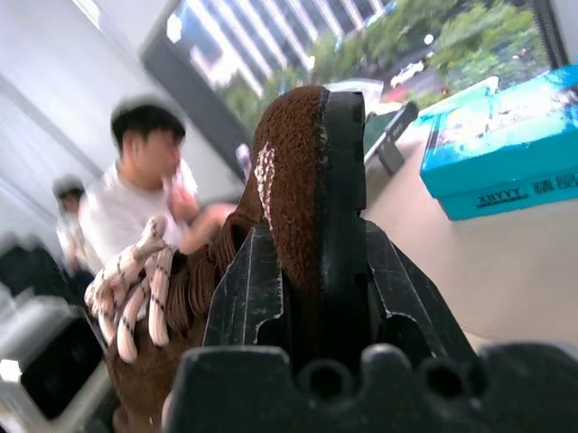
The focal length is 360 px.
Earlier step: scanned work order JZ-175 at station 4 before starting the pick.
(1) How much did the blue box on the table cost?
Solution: The photo gives no indication of what the box cost, so I can't tell.
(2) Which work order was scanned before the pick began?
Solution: JZ-175
(3) Ranking the surface at column 131, row 199 and the surface at column 438, row 259 by distance from the camera, which comes out farther?
Solution: surface at column 131, row 199
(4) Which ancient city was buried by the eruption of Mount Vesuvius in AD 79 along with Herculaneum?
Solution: Pompeii
(5) Of the surface at column 530, row 149 and the person at column 145, row 177, which one is farther from the camera?
Solution: person at column 145, row 177
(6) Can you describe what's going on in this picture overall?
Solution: A gripper is holding a brown fabric item with pale, dark-flecked cords close to the camera, above a light-coloured surface with a blue box on it. The view is tilted, with blurry people in white tops on the left. Behind them, windows look out on green trees and a building.
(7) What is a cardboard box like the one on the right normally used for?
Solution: It is normally used for packing, storing or carrying things.
